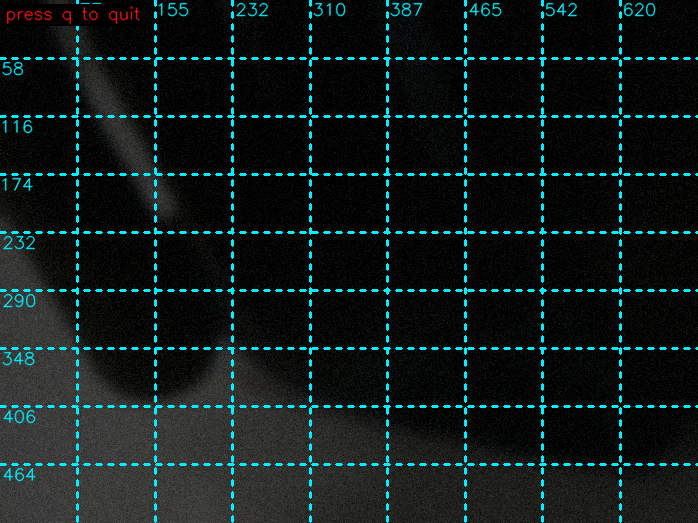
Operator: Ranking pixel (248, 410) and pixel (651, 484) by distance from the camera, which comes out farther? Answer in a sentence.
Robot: Pixel (248, 410) is further.
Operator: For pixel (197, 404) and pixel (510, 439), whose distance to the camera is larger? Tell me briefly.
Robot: Looks like pixel (197, 404).
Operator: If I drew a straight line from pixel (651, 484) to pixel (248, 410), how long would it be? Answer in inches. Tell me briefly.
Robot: Approximately 4.2 inches.
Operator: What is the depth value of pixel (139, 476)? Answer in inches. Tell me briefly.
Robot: Roughly 9.2 inches from the viewpoint.
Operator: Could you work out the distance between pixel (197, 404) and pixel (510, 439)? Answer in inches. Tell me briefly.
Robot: Estimated: 4.0 inches.
